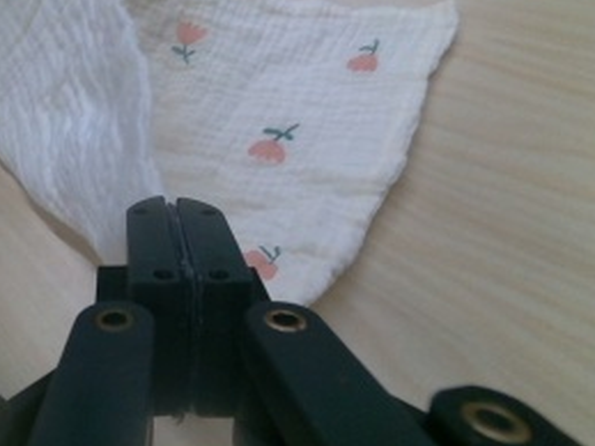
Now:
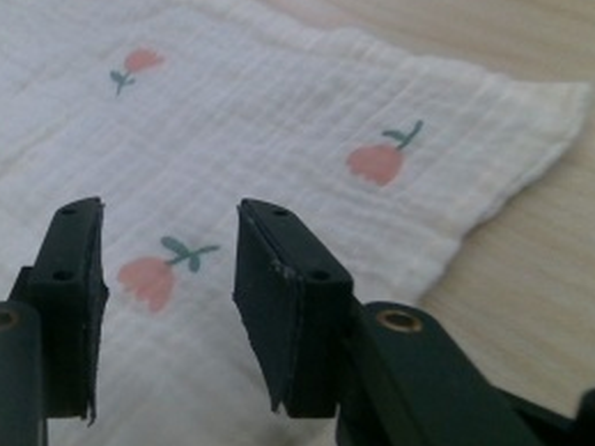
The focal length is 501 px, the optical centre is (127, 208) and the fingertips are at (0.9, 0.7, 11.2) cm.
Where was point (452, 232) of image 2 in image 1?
[375, 187]
